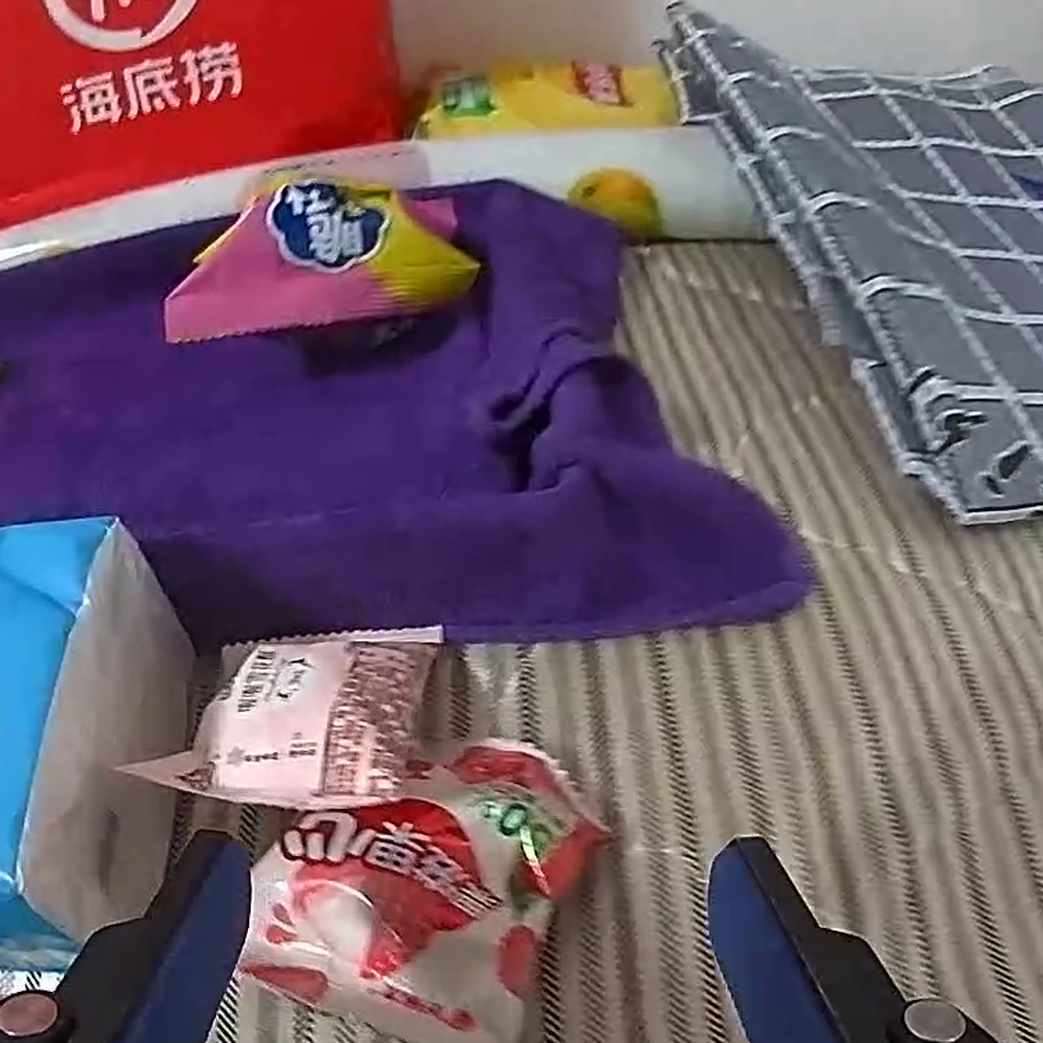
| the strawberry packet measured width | 2.0 inches |
